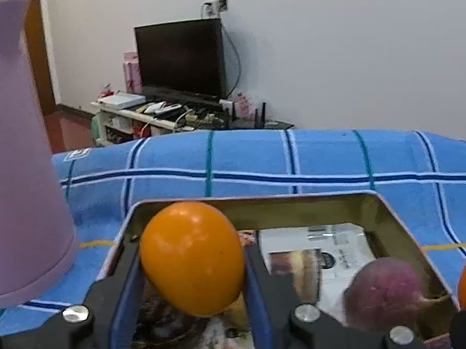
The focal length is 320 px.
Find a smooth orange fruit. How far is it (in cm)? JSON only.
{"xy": [190, 247], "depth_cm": 9.9}
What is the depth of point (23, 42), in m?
0.201
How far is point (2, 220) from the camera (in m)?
0.196
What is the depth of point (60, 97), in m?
4.050
